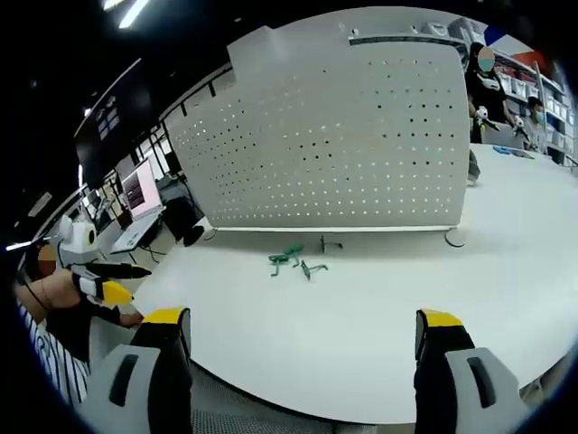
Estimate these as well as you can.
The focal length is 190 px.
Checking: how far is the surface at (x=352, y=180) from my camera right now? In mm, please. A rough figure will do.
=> 351 millimeters.
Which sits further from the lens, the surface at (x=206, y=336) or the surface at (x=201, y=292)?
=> The surface at (x=201, y=292).
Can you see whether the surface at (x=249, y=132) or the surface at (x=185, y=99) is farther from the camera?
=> The surface at (x=185, y=99).
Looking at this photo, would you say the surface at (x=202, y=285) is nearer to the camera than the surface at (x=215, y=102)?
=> No.
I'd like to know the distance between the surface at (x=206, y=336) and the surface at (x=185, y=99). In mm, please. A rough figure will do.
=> 5050 millimeters.
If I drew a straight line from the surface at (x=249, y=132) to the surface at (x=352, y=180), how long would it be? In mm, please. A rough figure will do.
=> 232 millimeters.
